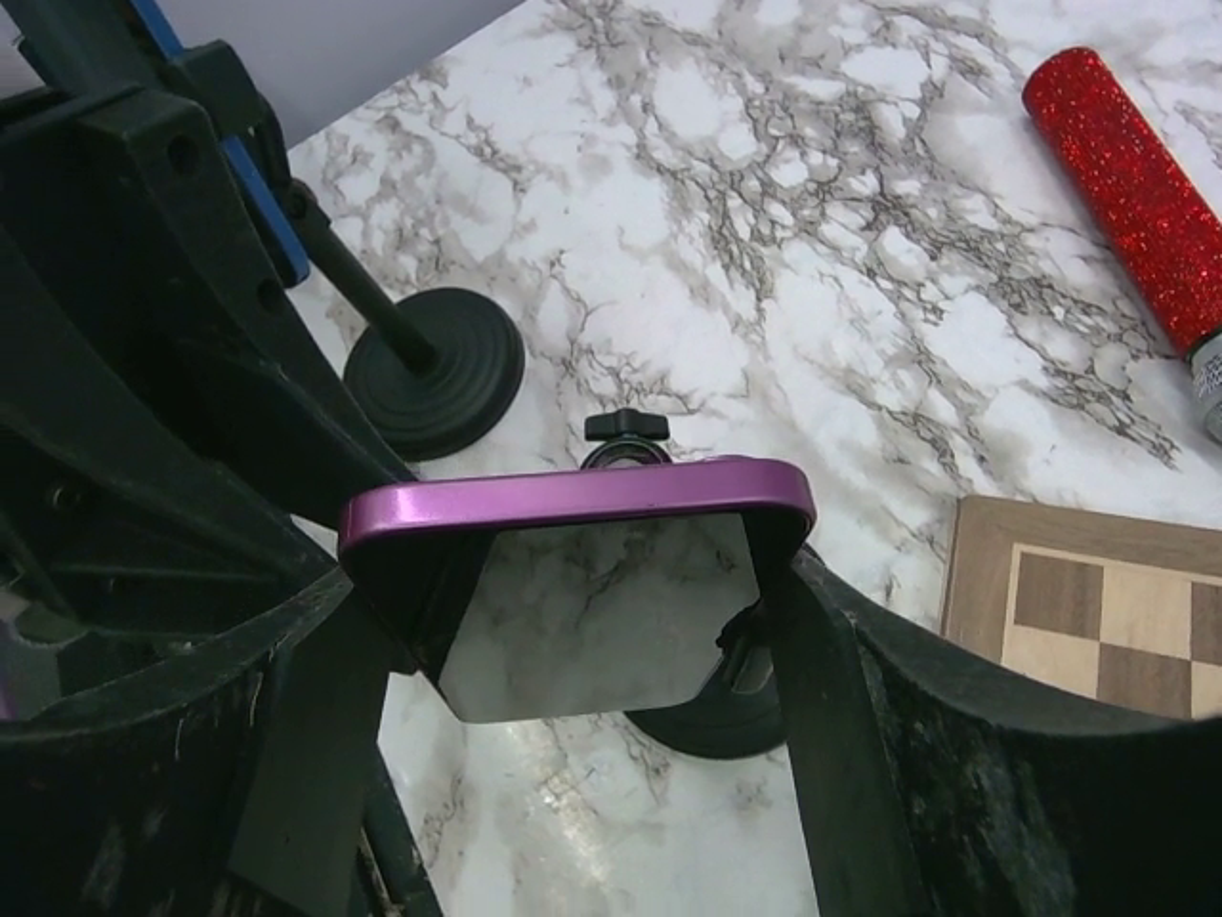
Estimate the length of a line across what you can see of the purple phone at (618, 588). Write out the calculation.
Physical span ≈ 6.6 cm
Endpoints: (375, 609), (759, 577)
Span in the image = √((759 − 375)² + (609 − 577)²) = 385 px
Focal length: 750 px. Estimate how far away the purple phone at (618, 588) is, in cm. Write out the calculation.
Distance from the camera = focal length × physical span ÷ span in the image = 750 × 6.6 ÷ 385 = 12.9 cm
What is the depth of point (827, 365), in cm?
38.9
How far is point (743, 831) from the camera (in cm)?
30.9
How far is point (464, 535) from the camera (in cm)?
10.3
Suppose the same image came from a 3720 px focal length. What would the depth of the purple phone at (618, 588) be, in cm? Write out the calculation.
Distance from the camera = focal length × physical span ÷ span in the image = 3720 × 6.6 ÷ 385 = 63.8 cm
